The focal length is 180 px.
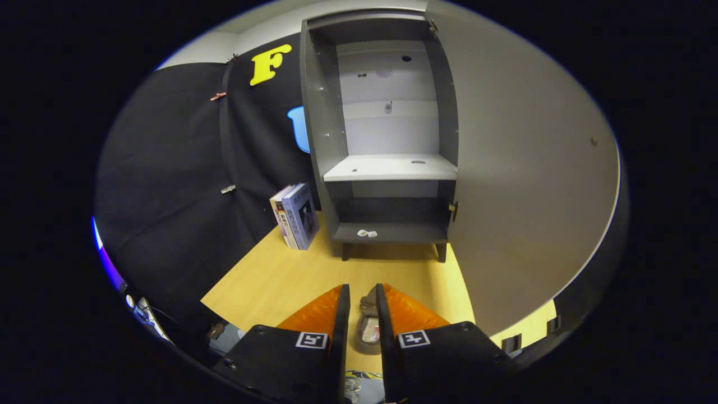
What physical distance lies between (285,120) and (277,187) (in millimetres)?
415

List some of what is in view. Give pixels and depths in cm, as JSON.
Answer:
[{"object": "brownish-grey shoe", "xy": [367, 327], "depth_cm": 32.9}, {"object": "dark bottom shelf", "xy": [404, 232], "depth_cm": 52.3}, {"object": "dark grey shoe cabinet", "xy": [322, 129], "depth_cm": 41.5}, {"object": "wooden floor board", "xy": [275, 280], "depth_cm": 51.8}]

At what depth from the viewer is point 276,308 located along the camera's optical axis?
416mm

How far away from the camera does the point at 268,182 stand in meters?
0.918

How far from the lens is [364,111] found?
56.4cm

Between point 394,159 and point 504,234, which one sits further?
point 394,159

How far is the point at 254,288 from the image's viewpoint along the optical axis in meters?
0.480

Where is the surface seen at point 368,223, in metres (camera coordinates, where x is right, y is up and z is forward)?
(0.016, -0.050, 0.581)

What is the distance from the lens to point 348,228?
562 mm

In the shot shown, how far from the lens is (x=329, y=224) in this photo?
499mm

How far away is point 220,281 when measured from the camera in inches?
18.92

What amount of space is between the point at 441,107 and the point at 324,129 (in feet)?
1.253

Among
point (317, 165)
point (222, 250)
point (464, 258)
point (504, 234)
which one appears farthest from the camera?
point (222, 250)

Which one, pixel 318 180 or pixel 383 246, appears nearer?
pixel 318 180

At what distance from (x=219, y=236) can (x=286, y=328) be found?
107.8cm

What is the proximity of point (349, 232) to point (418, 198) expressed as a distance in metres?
0.337

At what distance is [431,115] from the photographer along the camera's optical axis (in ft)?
1.734

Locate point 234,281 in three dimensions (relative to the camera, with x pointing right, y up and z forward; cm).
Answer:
(-46.7, -29.9, 49.6)
